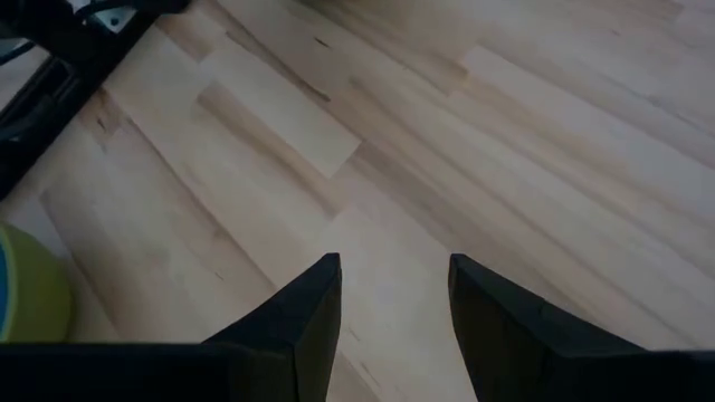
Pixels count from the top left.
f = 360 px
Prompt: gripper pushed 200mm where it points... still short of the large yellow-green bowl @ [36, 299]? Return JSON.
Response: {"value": false}

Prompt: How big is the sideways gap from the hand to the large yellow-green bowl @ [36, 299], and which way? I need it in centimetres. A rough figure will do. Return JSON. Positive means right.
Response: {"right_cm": -27}

